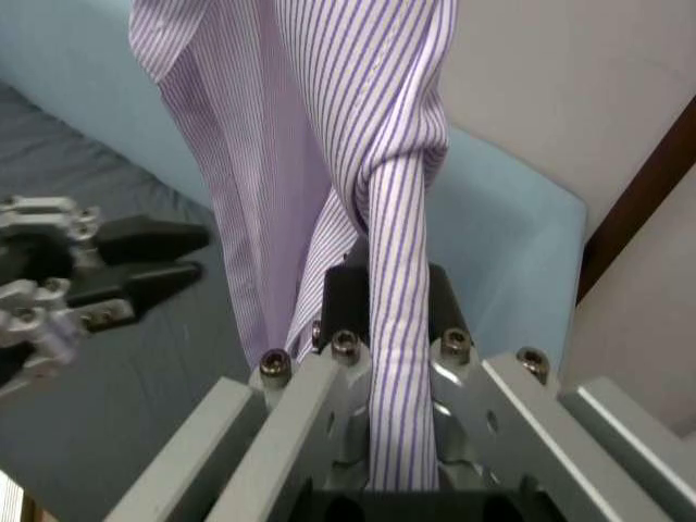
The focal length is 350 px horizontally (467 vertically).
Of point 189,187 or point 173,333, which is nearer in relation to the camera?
point 173,333

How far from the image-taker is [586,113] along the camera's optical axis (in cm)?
60.0

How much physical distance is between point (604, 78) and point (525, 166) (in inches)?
6.52

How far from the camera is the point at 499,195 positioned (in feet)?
2.247

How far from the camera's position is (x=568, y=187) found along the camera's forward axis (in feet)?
2.227

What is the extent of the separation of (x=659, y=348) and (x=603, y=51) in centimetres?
52.5

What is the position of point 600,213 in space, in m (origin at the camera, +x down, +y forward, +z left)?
(-0.072, 0.677, -0.495)

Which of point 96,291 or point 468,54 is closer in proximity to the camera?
point 96,291

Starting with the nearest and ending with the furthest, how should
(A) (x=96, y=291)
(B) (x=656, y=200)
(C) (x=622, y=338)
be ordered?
1. (A) (x=96, y=291)
2. (B) (x=656, y=200)
3. (C) (x=622, y=338)

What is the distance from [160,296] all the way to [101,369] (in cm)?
52.3

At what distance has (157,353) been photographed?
2.117 feet

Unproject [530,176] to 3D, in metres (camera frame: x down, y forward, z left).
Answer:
(-0.128, 0.694, -0.365)

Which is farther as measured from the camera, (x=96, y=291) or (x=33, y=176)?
(x=33, y=176)

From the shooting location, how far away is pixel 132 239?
0.230 m

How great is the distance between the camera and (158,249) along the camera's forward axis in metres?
0.235

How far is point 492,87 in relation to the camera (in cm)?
64.5

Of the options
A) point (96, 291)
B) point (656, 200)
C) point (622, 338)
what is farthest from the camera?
point (622, 338)

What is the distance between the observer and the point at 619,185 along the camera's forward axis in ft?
2.088

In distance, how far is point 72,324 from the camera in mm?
196

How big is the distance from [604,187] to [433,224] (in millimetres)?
313

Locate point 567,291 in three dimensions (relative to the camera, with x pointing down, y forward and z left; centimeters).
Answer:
(3.8, 62.6, -39.6)

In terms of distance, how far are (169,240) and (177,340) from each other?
0.485 m

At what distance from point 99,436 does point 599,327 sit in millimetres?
1005
